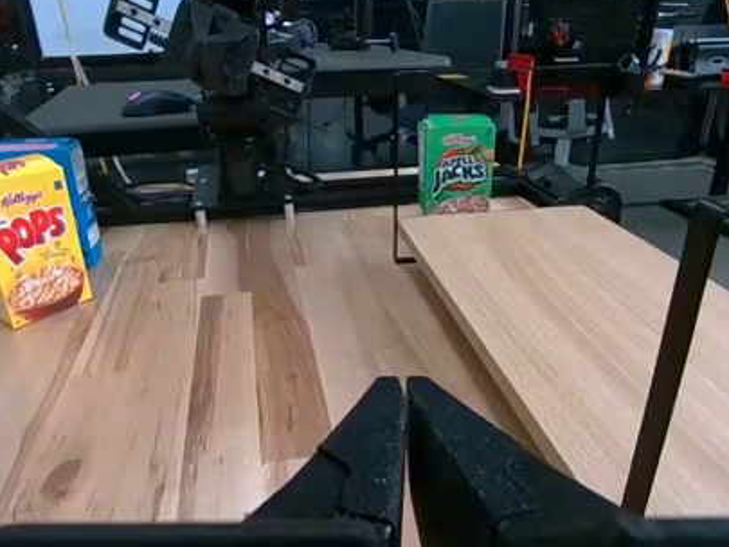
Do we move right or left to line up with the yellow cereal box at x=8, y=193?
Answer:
left
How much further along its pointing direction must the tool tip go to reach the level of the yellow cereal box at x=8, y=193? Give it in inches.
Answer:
14 in
